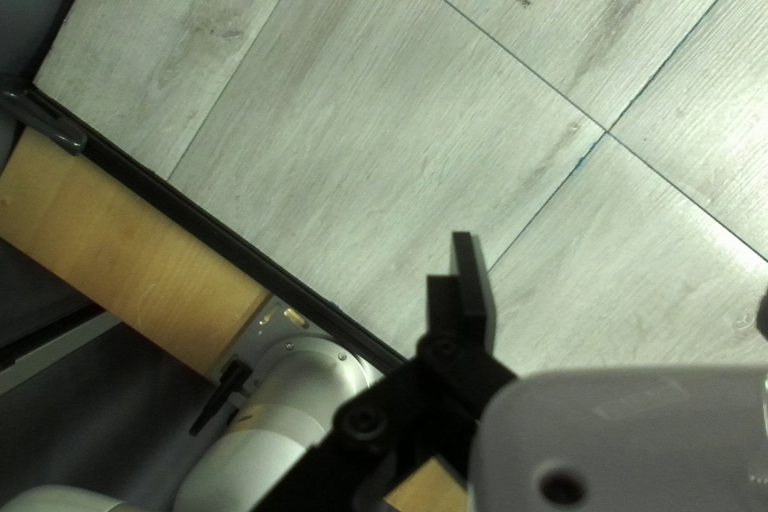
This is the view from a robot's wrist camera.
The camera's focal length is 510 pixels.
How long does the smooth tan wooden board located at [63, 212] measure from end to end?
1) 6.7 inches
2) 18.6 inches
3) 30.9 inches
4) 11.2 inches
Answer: 4
